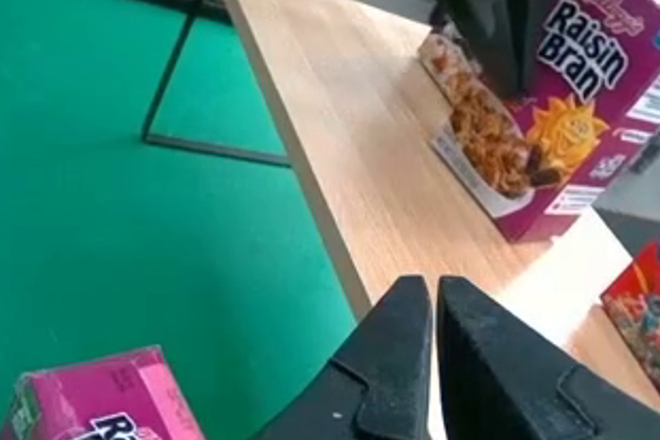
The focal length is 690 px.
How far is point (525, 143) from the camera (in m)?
0.323
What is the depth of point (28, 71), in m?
0.483
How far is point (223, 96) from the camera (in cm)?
58.6
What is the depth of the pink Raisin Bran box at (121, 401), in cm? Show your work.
Real size: about 4.6 cm
Edges: (12, 405), (184, 400)
Apparent size = sqrt((184 - 12)^2 + (405 - 400)^2) = 172 px
Distance = focal length * real size / apparent size = 690 * 4.6 / 172 = 18.5 cm
